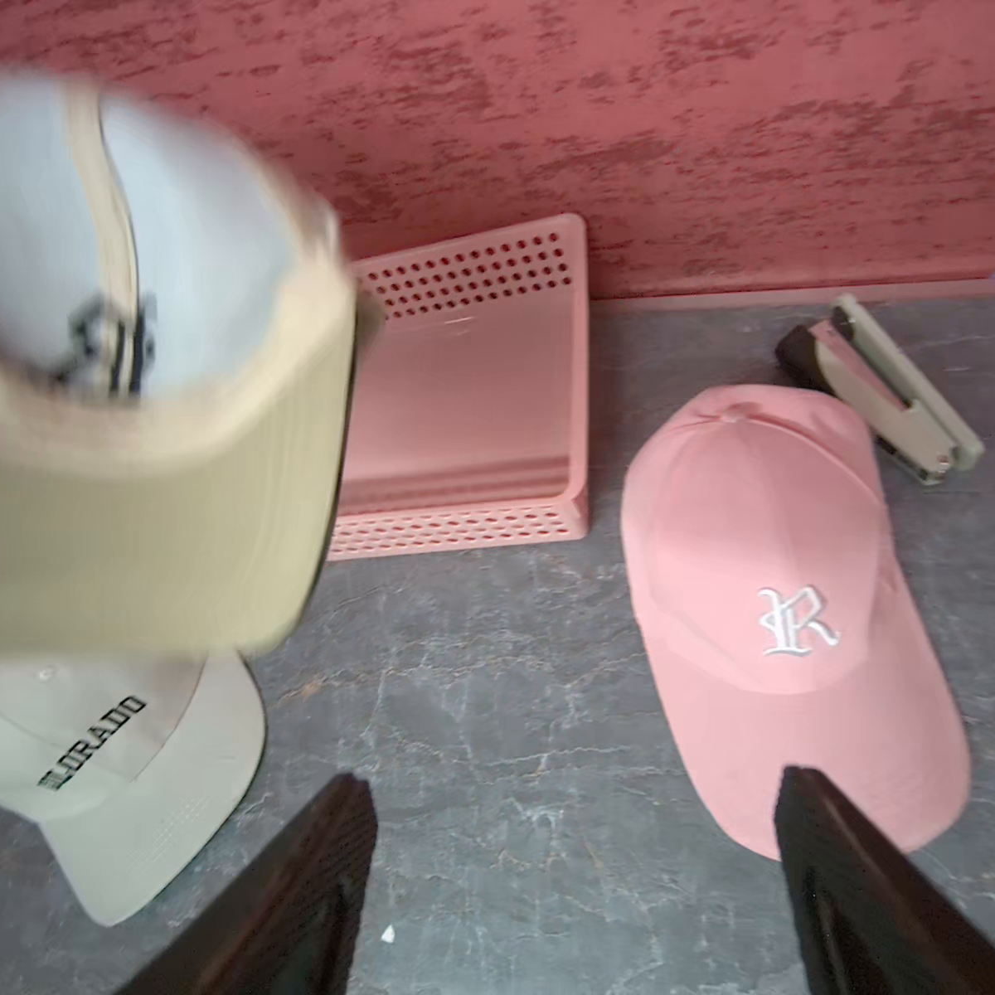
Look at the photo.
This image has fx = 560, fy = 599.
**If someone said the camera shows the stapler on the gripper's left, would you disagree or agree?**
disagree

**If this image were a map with north pointing down, which of the stapler or the pink cap near (770, 602) would lie further north?**
the pink cap

**With y measured upward from the image's bottom edge, is the y of the stapler greater than the y of the pink cap near (770, 602)?**
yes

